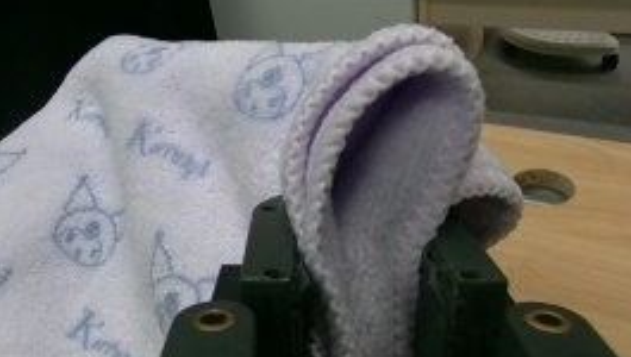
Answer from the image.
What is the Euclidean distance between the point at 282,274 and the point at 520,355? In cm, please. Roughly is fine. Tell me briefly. Close to 3 centimeters.
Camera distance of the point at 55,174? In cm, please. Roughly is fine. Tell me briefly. About 16 centimeters.
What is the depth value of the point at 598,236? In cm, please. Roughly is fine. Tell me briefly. The point at 598,236 sits about 37 centimeters away.
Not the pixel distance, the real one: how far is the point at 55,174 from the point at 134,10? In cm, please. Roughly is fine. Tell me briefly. Estimated: 129 centimeters.
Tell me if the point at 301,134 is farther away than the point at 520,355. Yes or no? yes
